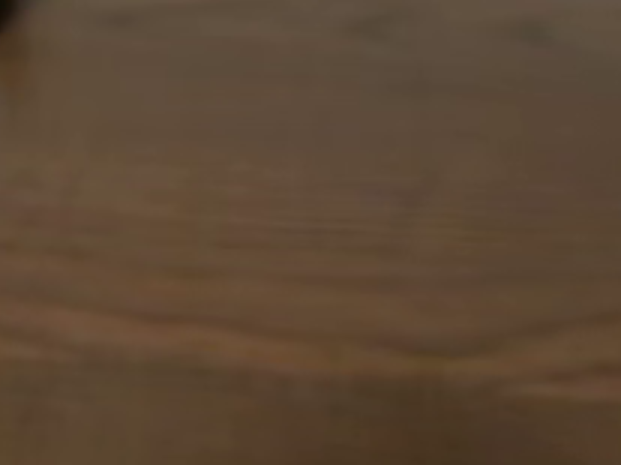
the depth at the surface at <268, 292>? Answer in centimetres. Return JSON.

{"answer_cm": 35.9}

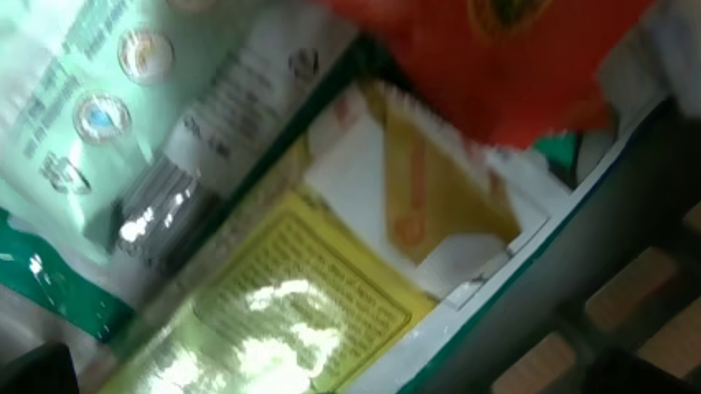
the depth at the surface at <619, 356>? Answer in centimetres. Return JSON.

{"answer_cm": 8.9}

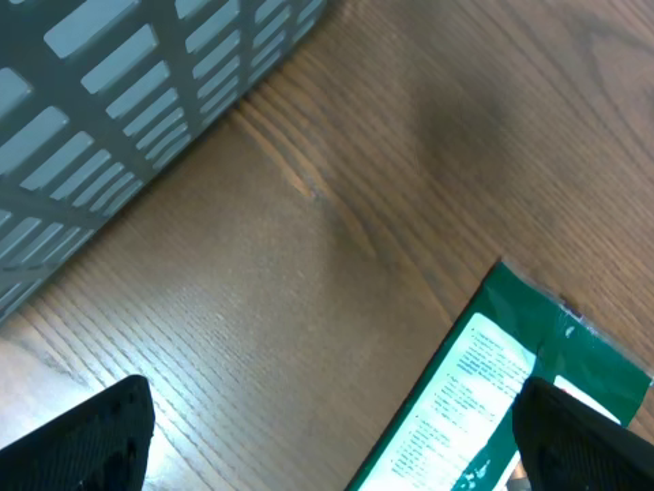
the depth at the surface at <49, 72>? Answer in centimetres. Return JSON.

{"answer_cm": 11.0}

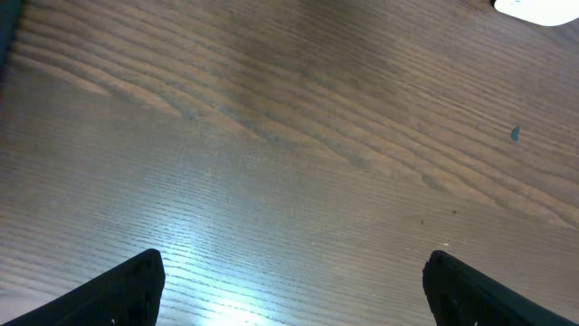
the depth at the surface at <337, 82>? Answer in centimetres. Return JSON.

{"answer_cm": 28.1}

